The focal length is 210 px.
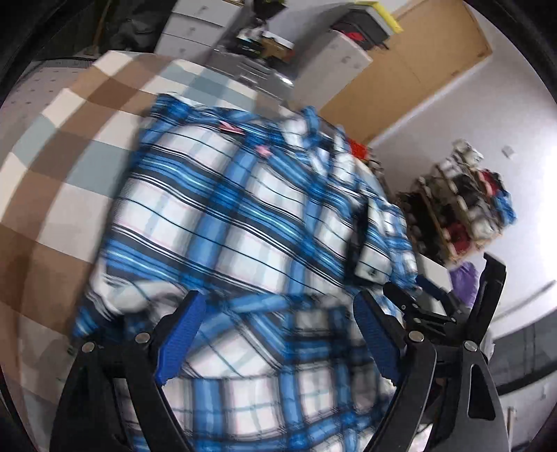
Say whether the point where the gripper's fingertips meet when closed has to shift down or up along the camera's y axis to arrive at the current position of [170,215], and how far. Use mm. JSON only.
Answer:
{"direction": "up", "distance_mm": 52}

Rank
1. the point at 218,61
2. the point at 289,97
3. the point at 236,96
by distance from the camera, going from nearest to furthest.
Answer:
the point at 236,96, the point at 218,61, the point at 289,97

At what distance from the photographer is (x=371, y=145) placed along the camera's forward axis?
191.4cm

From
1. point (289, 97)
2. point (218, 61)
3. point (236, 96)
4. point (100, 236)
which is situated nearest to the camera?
point (100, 236)

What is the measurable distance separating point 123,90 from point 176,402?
0.352 m

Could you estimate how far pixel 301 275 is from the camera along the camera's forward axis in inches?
8.67

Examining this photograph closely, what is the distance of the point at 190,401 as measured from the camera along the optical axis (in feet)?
0.359

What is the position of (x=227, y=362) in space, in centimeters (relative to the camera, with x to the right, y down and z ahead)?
(-4.0, 9.7, 14.2)

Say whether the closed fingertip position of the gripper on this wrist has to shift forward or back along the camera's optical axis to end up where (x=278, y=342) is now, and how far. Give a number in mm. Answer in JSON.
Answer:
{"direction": "forward", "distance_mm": 42}

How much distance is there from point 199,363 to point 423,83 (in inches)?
89.12

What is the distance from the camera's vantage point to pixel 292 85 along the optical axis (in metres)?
0.891

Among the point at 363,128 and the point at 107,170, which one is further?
the point at 363,128

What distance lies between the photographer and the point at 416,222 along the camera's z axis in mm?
1248

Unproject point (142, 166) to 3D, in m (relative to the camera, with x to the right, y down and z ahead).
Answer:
(-0.118, -0.062, 0.152)

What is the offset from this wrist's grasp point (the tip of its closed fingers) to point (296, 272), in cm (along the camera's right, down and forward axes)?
(1.8, 0.2, 8.7)

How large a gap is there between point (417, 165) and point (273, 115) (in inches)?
65.83

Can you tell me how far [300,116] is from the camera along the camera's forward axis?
12.92 inches

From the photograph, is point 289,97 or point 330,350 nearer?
point 330,350

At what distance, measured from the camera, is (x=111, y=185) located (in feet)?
0.468

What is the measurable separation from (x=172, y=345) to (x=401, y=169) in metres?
2.014

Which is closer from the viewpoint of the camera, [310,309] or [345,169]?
[310,309]

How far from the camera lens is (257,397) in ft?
0.458

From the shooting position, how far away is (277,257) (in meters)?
0.211

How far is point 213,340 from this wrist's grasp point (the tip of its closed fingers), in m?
0.068

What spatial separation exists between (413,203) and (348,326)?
1445mm

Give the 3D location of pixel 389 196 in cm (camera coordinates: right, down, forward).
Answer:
(88.6, -32.4, 151.7)

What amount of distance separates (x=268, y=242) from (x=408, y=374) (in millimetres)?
175
